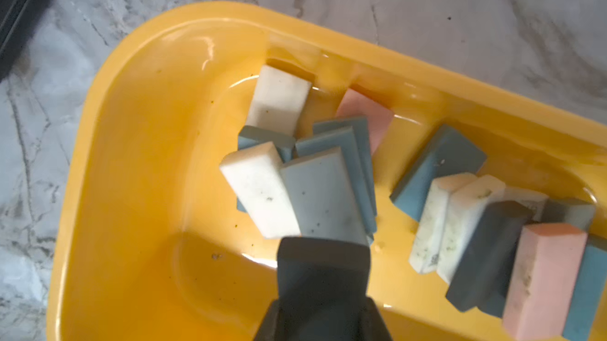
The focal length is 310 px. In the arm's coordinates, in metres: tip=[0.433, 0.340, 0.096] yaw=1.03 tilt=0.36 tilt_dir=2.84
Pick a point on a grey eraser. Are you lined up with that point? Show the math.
Grey eraser: pixel (323, 265)
Where the gripper would land: (324, 315)
Error right in the image ≈ 0.001 m
Error up in the image ≈ 0.022 m
Image right, in the arm's axes = (cos(yaw), sin(yaw)) = (cos(1.03), sin(1.03)) = (0.515, 0.857)
Image up, in the arm's axes = (-sin(yaw), cos(yaw)) = (-0.857, 0.515)
Move = error right * image right + error up * image up = 0.001 * (0.515, 0.857) + 0.022 * (-0.857, 0.515) = (-0.018, 0.012) m
Target = tip + move = (0.433, 0.340) + (-0.018, 0.012) = (0.415, 0.352) m
Distance to move = sqrt((-0.018)^2 + 0.012^2) = 0.022 m
Lined up (within 0.02 m)? 0.022 >= 0.02, so no
